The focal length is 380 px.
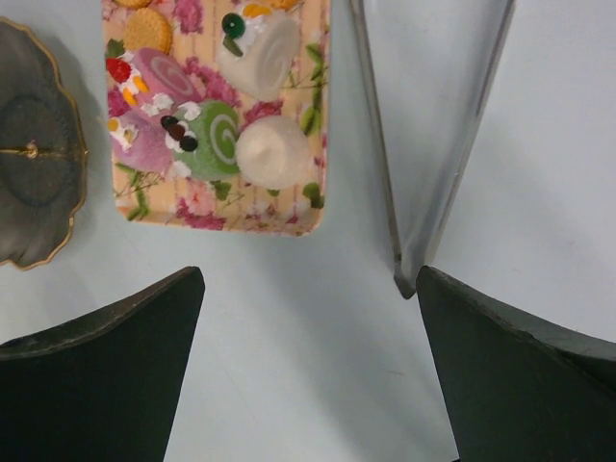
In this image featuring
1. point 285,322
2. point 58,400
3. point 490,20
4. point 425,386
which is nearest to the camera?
point 58,400

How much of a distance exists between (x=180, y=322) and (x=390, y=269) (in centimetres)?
18.9

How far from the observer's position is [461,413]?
0.109 meters

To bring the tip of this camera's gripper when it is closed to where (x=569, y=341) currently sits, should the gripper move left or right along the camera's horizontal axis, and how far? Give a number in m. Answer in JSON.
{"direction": "right", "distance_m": 0.054}

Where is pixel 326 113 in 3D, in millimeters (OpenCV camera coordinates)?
(10, -86, 268)

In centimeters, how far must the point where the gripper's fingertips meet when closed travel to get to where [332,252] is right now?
15.0

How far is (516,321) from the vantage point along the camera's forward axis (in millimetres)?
90

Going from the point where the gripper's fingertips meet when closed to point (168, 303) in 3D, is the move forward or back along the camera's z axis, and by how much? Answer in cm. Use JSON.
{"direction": "back", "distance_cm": 3.3}

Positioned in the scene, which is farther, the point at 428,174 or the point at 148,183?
the point at 148,183

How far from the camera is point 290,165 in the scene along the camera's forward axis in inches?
10.61

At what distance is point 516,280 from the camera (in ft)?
0.831

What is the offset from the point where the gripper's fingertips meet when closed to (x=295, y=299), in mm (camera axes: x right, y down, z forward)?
(-13, 39, 168)

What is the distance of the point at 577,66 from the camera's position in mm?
222

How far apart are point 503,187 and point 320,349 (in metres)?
0.189

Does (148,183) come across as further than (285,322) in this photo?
Yes

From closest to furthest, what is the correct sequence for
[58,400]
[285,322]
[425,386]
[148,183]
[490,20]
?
1. [58,400]
2. [490,20]
3. [425,386]
4. [285,322]
5. [148,183]

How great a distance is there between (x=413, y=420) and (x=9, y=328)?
0.504m

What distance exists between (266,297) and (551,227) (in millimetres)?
222

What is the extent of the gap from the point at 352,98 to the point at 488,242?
0.457ft

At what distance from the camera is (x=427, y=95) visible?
25.5 centimetres

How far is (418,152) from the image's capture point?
263 millimetres

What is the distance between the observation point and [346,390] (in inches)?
12.35

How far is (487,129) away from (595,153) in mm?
63

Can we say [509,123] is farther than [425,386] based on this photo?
No

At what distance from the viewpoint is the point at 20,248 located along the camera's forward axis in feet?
1.313

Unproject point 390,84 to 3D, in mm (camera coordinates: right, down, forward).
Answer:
(55, -105, 263)

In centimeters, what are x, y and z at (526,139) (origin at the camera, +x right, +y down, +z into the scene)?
(13.6, -6.0, 23.8)
